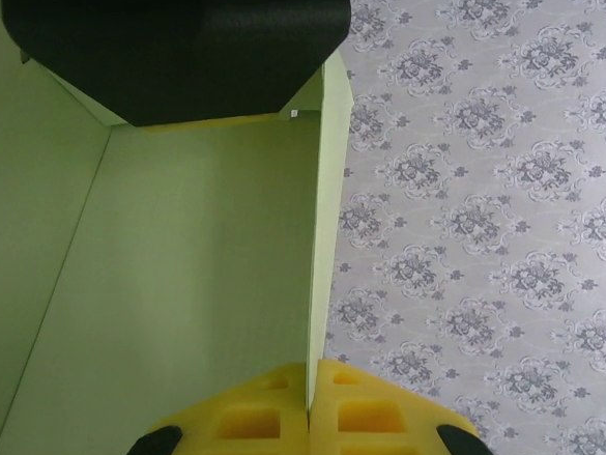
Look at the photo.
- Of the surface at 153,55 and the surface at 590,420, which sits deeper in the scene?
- I'd go with the surface at 590,420.
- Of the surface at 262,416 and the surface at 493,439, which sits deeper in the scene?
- I'd go with the surface at 493,439.
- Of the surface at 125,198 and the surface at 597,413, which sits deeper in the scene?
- I'd go with the surface at 597,413.
